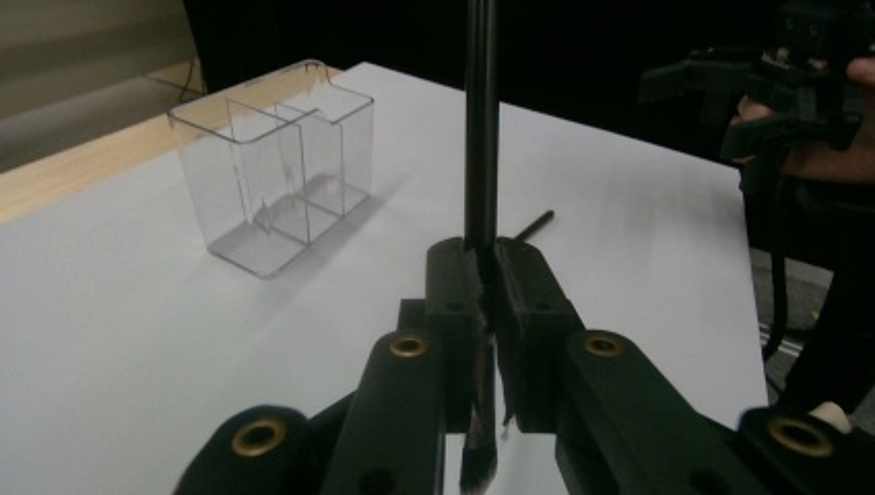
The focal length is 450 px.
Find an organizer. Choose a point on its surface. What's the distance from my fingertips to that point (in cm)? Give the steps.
Where the fingertips would meet: pixel (476, 277), depth ~ 11.4 cm
Organizer: pixel (275, 137), depth ~ 24.9 cm
Ahead = object depth - fingertip depth = 24.9 - 11.4 = 13.5 cm
Right of the fingertips ~ -10.0 cm
Down from the fingertips ~ -6.9 cm
Distance = sqrt(ahead**2 + right**2 + down**2) = sqrt(13.5**2 + (-10.0)**2 + (-6.9)**2) = 18.2 cm
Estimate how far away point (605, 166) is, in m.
0.477
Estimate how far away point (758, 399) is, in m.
0.270
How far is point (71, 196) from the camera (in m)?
0.337
